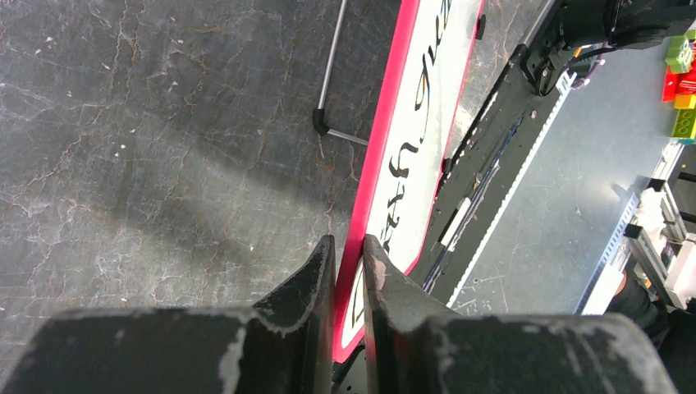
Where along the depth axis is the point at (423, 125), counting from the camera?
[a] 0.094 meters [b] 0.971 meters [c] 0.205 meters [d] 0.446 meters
c
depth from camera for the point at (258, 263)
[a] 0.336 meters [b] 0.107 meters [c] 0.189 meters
a
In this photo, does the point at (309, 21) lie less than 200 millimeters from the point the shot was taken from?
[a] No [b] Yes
a
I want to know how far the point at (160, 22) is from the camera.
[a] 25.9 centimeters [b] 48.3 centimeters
a
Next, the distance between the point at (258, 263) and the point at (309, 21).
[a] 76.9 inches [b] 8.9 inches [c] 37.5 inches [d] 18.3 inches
b
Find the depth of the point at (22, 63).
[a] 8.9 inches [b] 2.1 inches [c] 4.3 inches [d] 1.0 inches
a
